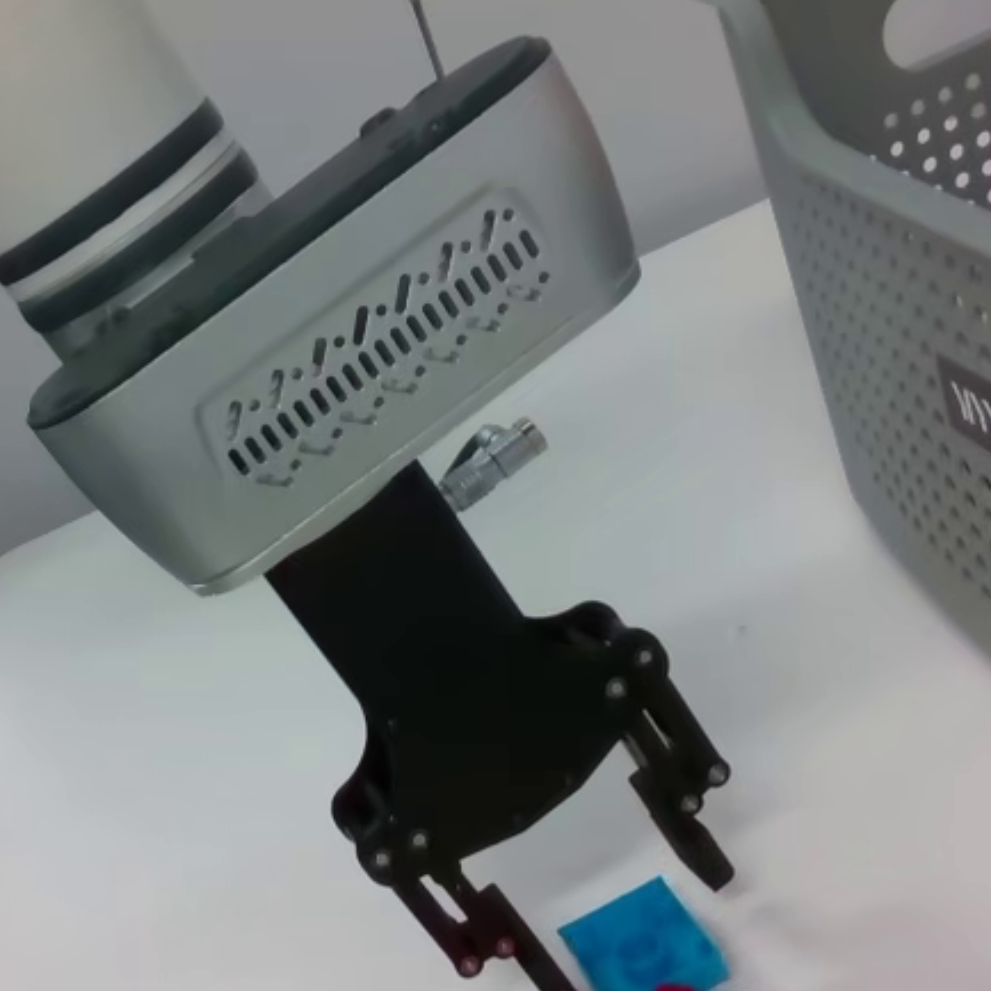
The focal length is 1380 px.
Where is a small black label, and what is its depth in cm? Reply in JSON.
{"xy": [978, 407], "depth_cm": 33.7}
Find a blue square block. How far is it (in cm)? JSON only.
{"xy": [642, 944], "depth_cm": 36.0}
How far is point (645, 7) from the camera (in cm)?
73.5
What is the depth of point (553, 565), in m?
0.538
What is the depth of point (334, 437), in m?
0.257
